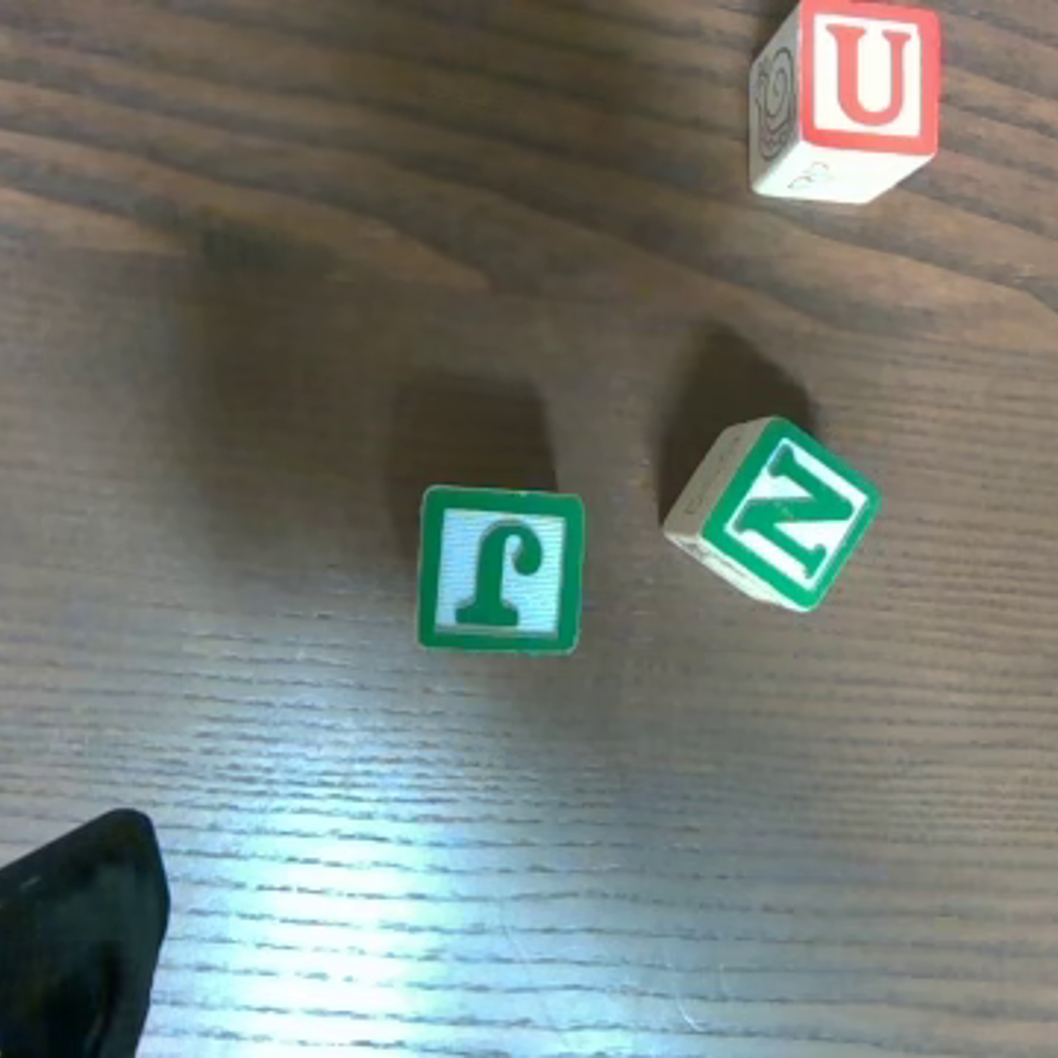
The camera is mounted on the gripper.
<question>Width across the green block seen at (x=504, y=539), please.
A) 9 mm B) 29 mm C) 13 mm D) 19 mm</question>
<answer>B</answer>
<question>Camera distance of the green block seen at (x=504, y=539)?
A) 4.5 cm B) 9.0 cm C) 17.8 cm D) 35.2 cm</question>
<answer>C</answer>
